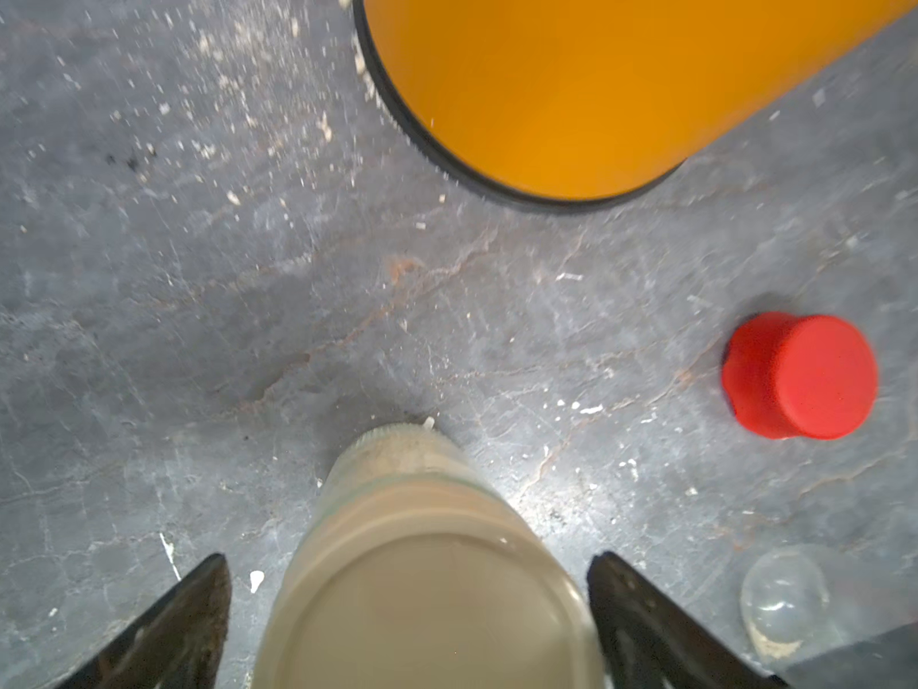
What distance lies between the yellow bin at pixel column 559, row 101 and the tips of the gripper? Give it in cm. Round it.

About 16 cm straight-line.

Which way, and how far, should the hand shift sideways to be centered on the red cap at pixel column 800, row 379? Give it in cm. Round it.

21 cm to the right.

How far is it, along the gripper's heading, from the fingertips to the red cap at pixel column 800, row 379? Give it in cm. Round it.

About 12 cm, forward only.

